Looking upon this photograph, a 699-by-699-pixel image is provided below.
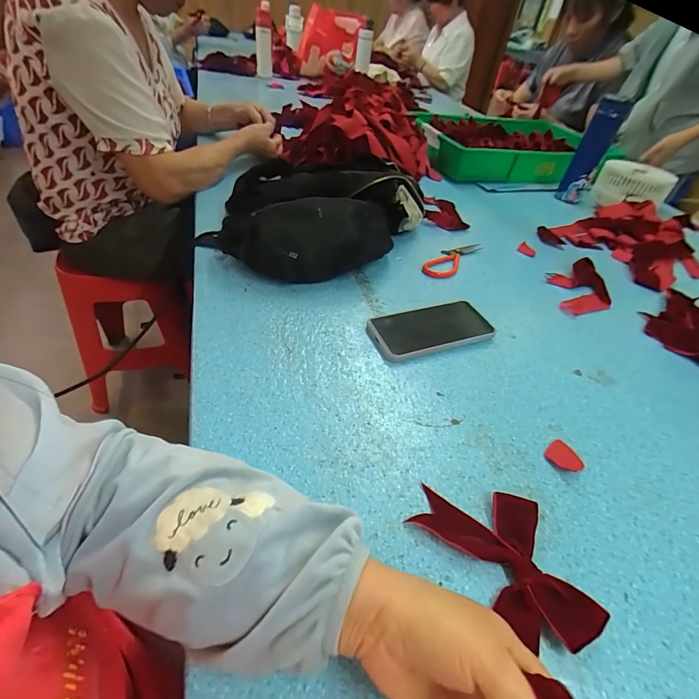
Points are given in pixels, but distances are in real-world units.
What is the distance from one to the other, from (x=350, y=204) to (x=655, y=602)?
22.34 inches

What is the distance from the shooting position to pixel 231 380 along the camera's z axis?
0.403m

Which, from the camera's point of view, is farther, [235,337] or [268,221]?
[268,221]

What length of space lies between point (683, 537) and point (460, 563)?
21.4 cm

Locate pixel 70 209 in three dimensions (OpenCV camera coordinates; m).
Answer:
(-0.561, -0.281, 0.738)

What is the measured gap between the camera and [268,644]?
0.208m

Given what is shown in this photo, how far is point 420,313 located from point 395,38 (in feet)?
7.578

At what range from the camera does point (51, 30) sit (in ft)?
1.711

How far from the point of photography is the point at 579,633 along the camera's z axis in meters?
0.258

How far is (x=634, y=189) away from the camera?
2.818 ft

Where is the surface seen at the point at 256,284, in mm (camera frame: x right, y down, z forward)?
(-135, -94, 533)

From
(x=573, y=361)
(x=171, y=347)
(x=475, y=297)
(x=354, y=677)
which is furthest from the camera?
(x=171, y=347)

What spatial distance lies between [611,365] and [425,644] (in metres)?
0.448

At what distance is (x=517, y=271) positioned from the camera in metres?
0.646

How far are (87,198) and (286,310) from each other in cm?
54.8

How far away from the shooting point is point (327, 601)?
8.22 inches

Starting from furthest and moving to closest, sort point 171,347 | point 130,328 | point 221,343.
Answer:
1. point 130,328
2. point 171,347
3. point 221,343

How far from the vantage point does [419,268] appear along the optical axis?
613 mm

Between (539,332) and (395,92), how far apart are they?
127.2 centimetres

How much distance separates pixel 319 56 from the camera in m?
1.599

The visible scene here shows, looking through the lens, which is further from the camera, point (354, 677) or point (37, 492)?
point (354, 677)

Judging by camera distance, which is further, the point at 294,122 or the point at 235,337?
the point at 294,122

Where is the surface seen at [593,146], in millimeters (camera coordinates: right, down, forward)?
(547, -454, 823)
